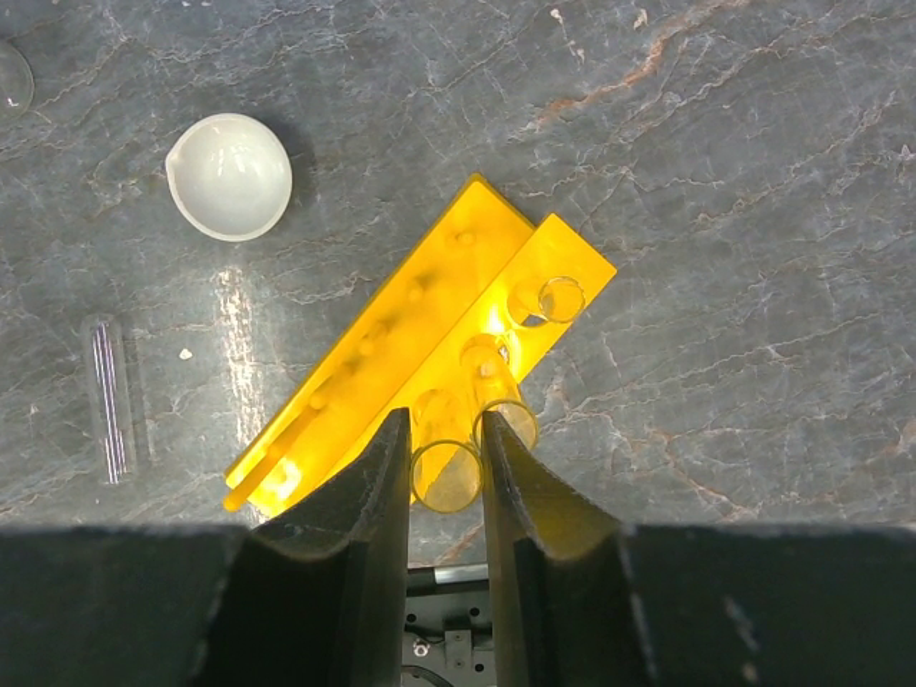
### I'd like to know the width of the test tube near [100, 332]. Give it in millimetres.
23

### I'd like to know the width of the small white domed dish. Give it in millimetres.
65

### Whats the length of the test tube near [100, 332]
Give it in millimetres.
102

